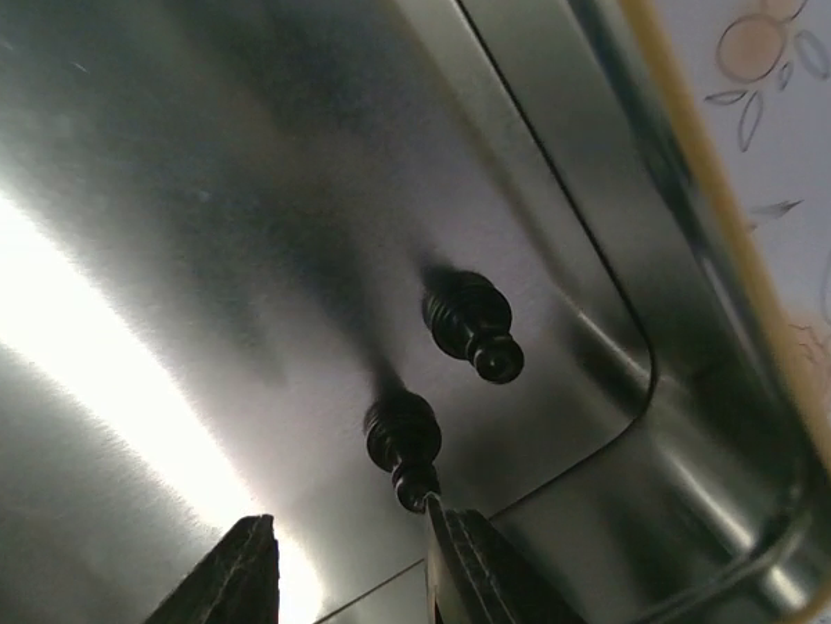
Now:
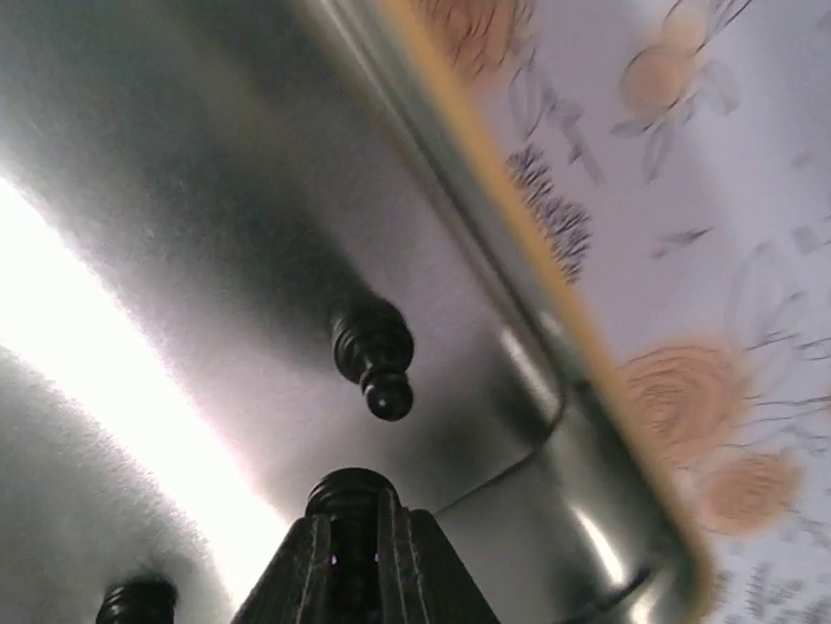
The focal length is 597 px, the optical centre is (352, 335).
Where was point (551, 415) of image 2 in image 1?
[644, 390]
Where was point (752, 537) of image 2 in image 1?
out of view
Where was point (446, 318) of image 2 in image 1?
[540, 291]
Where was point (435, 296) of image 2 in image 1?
[530, 268]
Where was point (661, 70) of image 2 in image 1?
[756, 38]
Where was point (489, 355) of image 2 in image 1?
[582, 331]
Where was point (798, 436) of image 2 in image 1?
out of view
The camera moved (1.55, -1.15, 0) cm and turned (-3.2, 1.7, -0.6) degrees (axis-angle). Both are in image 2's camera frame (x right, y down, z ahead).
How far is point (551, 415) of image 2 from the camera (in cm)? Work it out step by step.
Match in image 1: (644, 390)
Lens distortion: small
Corrected for the turn = (644, 390) rotated by (3.2, -1.7, 0.6) degrees = (621, 359)
Disparity in x = 621 - 551 = 70 px
Pixels from centre = 621 - 352 = 269 px
Depth = (focal length * move right - pixels from centre * move ahead) / disparity = (597 * 1.55 - 269 * 0) / 70 = (925.35 - 0) / 70 = 925.35 / 70 = 13.2 cm
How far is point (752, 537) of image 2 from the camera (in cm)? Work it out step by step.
Match in image 1: out of view, so can't triangulate
Estimated depth: about 16.6 cm
